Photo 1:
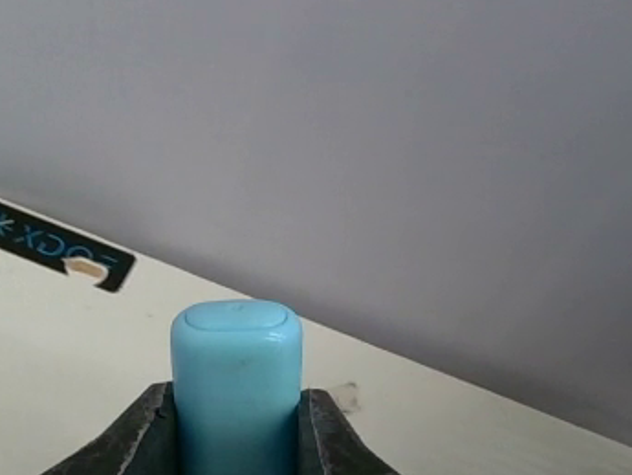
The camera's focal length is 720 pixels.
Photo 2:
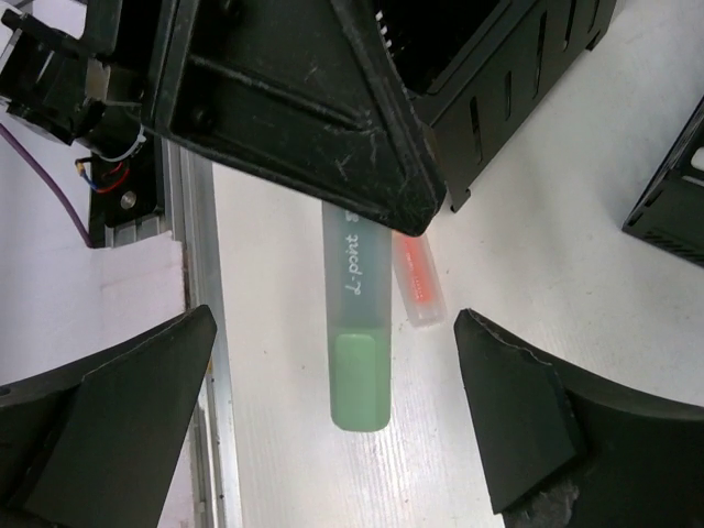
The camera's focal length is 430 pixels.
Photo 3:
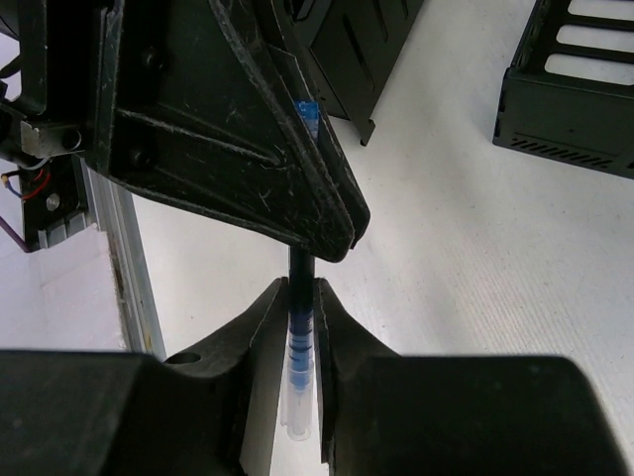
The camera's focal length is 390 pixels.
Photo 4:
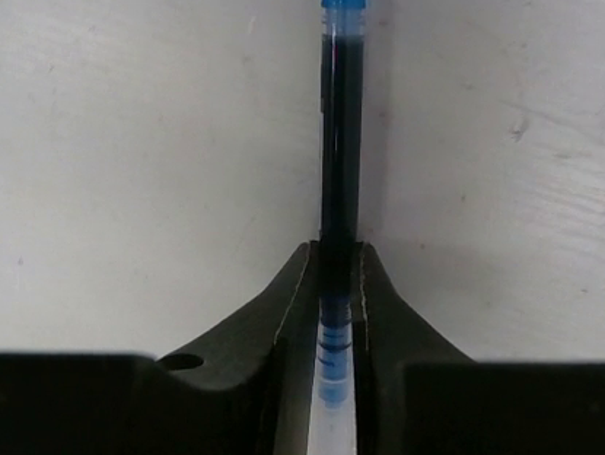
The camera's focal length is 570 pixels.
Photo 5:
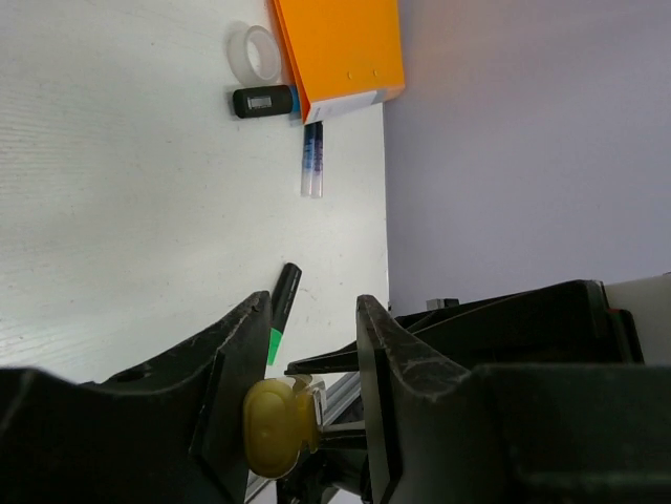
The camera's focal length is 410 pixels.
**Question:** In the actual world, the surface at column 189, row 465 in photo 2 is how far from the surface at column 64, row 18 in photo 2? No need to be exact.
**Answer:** Around 60 centimeters, point to point.

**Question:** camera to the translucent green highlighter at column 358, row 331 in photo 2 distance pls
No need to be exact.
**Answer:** Somewhere near 14 centimeters.

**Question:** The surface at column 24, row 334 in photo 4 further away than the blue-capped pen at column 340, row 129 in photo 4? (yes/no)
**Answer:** Yes

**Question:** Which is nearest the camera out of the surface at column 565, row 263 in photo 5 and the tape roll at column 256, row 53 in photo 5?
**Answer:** the tape roll at column 256, row 53 in photo 5

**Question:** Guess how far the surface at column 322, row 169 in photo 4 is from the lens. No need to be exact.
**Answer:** Looks like 14 centimeters.

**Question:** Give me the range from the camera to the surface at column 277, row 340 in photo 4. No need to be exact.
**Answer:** It's roughly 9 centimeters from the lens.

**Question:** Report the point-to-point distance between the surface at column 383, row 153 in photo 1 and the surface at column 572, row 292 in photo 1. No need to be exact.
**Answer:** Roughly 14 centimeters in a straight line.

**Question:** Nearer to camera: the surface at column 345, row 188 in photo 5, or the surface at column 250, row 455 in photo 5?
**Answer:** It's the surface at column 250, row 455 in photo 5.

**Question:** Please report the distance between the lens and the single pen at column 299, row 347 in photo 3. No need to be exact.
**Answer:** 16 centimeters.

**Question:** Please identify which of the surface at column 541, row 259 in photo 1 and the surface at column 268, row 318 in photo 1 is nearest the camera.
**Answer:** That's the surface at column 268, row 318 in photo 1.

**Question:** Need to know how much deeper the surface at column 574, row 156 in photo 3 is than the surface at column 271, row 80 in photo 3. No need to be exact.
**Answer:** About 15 centimeters.

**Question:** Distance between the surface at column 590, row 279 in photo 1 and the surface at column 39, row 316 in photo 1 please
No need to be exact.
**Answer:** Just about 32 centimeters.

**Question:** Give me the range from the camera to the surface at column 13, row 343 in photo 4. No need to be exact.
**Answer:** About 20 centimeters.

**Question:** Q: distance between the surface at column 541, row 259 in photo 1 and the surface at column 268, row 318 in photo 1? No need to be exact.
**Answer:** My estimate is 31 centimeters.

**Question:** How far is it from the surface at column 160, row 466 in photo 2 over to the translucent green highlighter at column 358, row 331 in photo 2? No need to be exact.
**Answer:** I'd say 7 centimeters.

